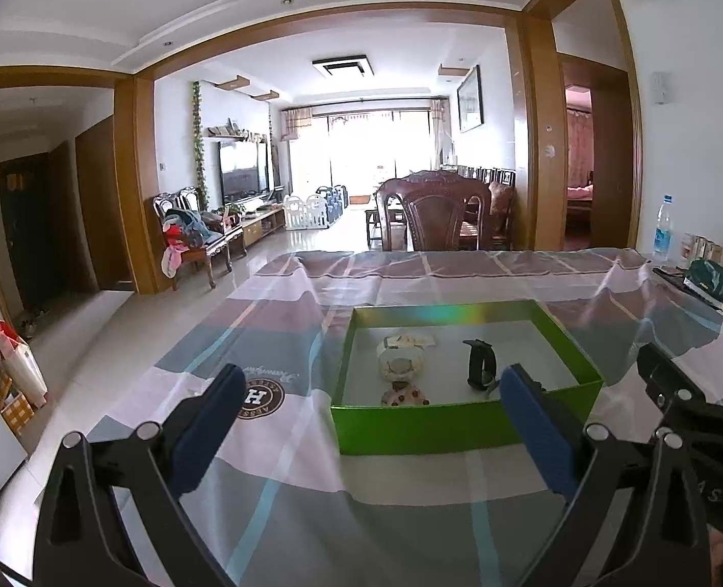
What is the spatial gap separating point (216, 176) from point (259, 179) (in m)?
1.241

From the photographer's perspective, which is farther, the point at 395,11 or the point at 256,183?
the point at 256,183

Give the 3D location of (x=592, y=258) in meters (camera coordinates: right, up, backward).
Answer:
(0.722, 0.101, -0.785)

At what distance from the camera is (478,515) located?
211 millimetres

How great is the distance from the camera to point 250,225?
4033mm

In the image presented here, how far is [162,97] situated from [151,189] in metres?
1.158

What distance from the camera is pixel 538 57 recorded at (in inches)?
63.24

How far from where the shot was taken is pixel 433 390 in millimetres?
379

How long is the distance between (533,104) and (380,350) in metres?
2.428

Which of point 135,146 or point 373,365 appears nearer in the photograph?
point 373,365

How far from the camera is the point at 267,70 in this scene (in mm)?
3389

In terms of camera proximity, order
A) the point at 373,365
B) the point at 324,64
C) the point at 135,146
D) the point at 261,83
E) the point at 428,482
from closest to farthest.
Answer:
1. the point at 428,482
2. the point at 373,365
3. the point at 135,146
4. the point at 324,64
5. the point at 261,83

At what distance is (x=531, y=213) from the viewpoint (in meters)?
2.161

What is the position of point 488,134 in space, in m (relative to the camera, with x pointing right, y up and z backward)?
(1.504, 1.871, -3.156)

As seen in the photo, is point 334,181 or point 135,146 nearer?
point 135,146

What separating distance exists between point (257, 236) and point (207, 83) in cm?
238.6

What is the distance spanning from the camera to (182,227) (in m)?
2.721

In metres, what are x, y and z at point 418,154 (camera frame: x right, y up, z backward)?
(1.037, 2.525, -5.256)

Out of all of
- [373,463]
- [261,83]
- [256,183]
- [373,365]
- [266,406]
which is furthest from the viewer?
[256,183]

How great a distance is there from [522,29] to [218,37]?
2636 millimetres

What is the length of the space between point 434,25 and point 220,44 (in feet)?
6.998

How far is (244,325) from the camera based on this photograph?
572mm

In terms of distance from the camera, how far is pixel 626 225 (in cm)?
220.8
